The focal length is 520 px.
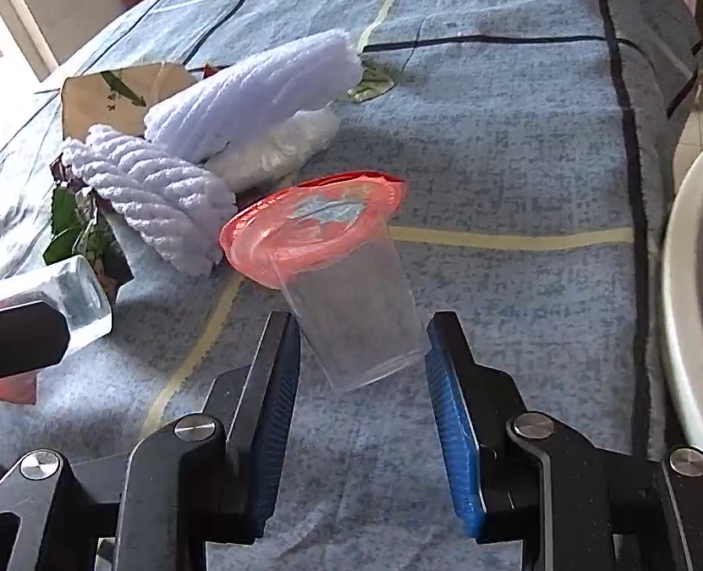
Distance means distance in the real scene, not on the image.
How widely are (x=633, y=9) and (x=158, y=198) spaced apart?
0.320 m

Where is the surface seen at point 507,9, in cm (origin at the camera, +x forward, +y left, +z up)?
(28.8, -10.1, 17.3)

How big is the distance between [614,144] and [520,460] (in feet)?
0.561

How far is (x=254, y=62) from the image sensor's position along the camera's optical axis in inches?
8.40

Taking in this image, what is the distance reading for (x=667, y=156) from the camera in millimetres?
206

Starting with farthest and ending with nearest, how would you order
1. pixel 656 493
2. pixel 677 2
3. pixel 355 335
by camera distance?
pixel 677 2 > pixel 355 335 > pixel 656 493

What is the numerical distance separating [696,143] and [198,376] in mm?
1019

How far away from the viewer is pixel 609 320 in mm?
155

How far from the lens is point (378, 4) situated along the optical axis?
354mm

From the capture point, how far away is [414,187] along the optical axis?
0.219 m

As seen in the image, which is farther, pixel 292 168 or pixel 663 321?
pixel 292 168

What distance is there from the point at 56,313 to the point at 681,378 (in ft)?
0.612

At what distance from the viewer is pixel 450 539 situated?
133 millimetres

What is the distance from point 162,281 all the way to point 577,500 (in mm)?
209

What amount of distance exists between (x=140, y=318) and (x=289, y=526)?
121 millimetres

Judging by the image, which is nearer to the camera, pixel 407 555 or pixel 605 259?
pixel 407 555

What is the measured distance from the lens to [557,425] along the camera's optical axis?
0.082 meters

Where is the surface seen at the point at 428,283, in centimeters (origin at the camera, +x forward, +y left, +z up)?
(18.9, -2.8, 0.0)

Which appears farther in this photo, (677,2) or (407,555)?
(677,2)

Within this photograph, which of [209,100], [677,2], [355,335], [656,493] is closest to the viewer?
[656,493]

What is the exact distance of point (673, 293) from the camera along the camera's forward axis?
152 millimetres

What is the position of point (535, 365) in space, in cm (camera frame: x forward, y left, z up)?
(15.6, -5.7, -2.6)

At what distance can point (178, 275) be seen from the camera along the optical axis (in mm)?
232
